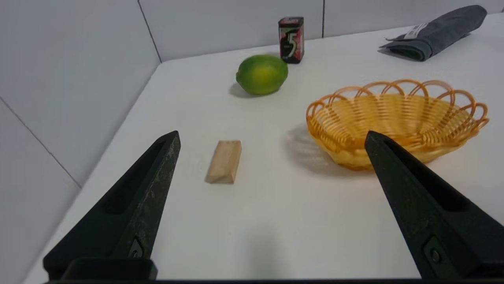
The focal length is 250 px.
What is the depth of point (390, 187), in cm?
10.1
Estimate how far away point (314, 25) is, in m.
0.592
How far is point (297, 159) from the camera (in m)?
0.315
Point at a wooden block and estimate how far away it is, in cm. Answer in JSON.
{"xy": [224, 162], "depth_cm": 30.7}
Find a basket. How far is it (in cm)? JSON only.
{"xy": [395, 120], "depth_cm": 31.6}
